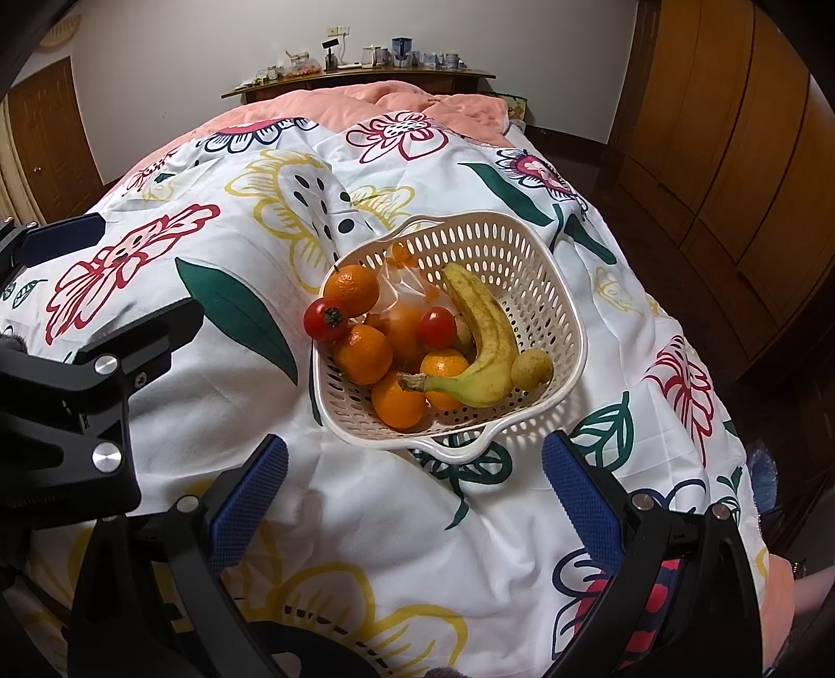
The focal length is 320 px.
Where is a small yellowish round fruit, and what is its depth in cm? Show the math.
Pixel: (532, 369)
Opposite edges: (511, 378), (552, 360)
Span in the image = √((552 − 511)² + (378 − 360)²) = 45 px
Real span ≈ 2.8 cm
Depth = focal length × real span / span in the image = 320 × 2.8 / 45 = 19.9 cm
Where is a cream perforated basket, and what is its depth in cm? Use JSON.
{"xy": [565, 334], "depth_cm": 18.0}
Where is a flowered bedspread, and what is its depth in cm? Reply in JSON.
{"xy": [396, 531], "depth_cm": 13.0}
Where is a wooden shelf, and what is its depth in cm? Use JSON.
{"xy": [373, 74], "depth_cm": 166.6}
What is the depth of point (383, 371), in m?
0.211
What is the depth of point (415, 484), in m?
0.153
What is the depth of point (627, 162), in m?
1.584
